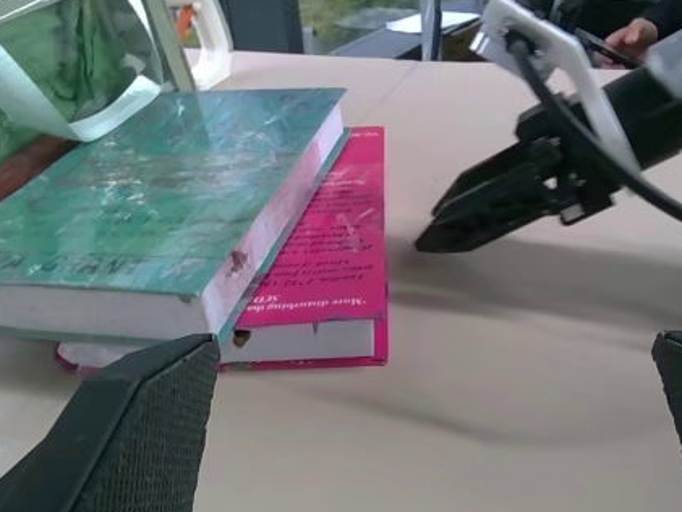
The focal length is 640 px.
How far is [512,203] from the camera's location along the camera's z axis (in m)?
0.304

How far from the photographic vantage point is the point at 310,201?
1.229ft

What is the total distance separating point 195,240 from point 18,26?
0.681 feet

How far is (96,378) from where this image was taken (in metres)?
0.079

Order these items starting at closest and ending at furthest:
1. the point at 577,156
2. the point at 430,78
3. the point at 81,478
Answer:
the point at 81,478 → the point at 577,156 → the point at 430,78

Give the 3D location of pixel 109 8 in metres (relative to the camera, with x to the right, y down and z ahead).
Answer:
(-0.158, -0.168, 0.459)

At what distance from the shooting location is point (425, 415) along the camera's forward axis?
261 mm

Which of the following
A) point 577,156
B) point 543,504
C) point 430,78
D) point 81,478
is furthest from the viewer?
point 430,78

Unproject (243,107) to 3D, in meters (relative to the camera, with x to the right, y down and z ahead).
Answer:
(-0.064, -0.097, 0.438)

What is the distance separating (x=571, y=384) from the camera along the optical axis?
0.267 meters

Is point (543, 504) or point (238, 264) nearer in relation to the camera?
point (543, 504)

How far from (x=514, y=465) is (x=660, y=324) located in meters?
0.116

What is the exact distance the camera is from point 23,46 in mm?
400

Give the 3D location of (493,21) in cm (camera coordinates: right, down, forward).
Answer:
(6.7, -10.2, 28.4)

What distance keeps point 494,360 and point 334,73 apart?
450 mm

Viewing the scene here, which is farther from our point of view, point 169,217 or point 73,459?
point 169,217

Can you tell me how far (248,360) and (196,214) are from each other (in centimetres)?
7.5

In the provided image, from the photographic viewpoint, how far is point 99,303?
0.892 ft

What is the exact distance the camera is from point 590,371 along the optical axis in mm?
272

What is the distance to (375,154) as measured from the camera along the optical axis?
0.413 m

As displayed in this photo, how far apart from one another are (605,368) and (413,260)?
0.125m

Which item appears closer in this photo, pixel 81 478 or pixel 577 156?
pixel 81 478

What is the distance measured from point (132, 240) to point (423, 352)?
0.471ft
